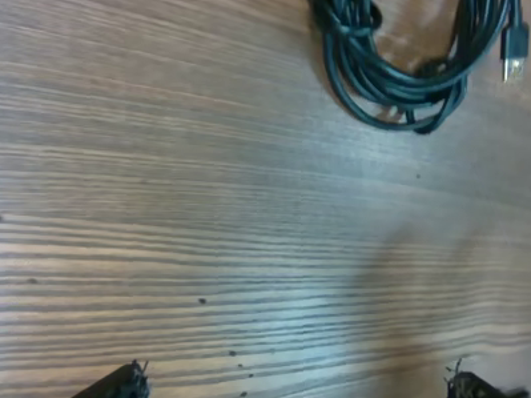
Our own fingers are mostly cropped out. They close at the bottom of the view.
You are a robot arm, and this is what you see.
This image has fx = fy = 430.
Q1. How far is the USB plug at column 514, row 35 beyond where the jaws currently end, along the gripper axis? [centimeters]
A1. Around 21.0 cm.

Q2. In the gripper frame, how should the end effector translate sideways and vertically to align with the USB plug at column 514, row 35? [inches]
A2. Right 4.9 in, up 2.7 in.

